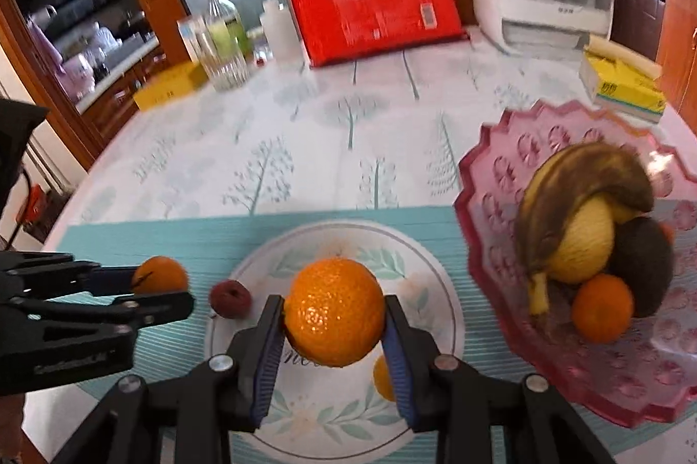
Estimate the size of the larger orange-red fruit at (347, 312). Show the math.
Physical size ≈ 3.5 cm
Edge pixels: (284, 312), (384, 312)
Size in the image = 384 - 284 = 100 px
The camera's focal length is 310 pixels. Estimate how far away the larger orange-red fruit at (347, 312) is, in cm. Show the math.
Depth = focal length · physical size / size in the image = 310 · 3.5 / 100 = 10.8 cm
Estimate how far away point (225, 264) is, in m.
0.284
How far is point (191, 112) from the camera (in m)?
0.524
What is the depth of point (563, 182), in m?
0.134
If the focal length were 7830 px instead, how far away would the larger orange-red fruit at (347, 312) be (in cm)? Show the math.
Depth = focal length · physical size / size in the image = 7830 · 3.5 / 100 = 274.1 cm
